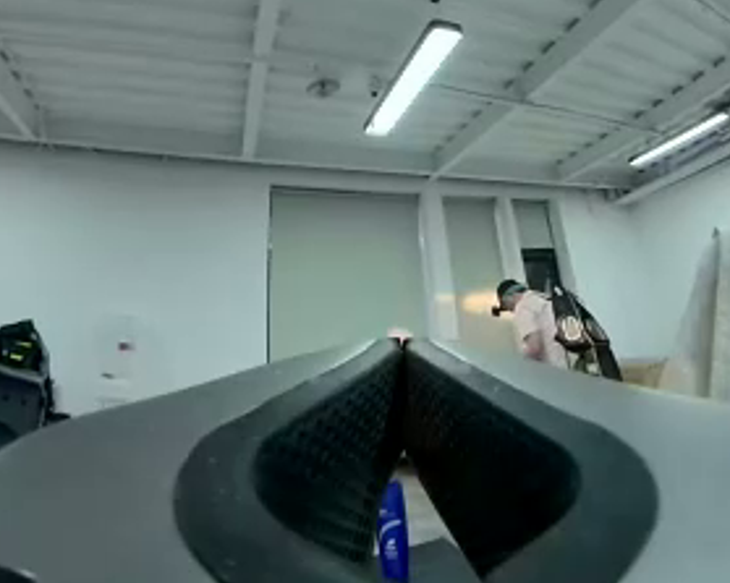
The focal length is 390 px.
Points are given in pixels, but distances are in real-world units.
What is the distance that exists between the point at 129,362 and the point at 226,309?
2.967 feet

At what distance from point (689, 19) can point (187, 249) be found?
4.42 m

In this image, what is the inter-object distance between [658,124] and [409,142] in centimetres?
257.3

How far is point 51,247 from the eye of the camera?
2.98 meters

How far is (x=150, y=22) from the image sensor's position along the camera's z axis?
71.31 inches

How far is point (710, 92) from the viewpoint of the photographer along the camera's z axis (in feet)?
8.18

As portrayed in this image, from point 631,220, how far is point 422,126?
3734 mm

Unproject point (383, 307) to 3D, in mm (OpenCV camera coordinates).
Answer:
(174, 156, 3932)

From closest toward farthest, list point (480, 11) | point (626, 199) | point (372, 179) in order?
point (480, 11) < point (372, 179) < point (626, 199)

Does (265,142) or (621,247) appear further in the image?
(621,247)

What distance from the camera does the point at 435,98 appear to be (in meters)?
2.82

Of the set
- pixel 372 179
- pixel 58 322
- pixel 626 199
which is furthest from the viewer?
pixel 626 199

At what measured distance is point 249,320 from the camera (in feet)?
11.48

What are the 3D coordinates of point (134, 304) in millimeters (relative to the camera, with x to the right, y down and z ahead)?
(-1898, 200, 3194)

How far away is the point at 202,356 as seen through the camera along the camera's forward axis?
131.77 inches

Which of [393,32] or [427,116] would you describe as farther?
[427,116]

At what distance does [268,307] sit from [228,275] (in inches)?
17.13

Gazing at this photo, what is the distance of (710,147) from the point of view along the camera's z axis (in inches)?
135.67

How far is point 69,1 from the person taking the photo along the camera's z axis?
1559 millimetres

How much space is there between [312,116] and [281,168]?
0.77 metres

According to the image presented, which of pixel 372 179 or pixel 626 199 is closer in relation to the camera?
pixel 372 179

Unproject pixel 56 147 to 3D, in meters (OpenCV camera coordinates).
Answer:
(-2.836, -1.073, 2.971)

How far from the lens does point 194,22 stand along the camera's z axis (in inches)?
72.85
